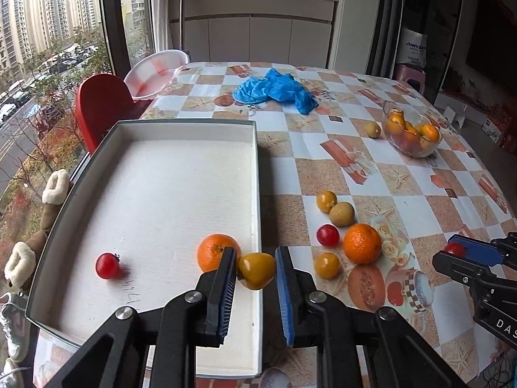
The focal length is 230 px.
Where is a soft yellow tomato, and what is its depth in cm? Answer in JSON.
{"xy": [256, 269], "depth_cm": 10.7}
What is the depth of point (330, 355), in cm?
5.1
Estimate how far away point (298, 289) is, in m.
0.08
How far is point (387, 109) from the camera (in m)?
0.34
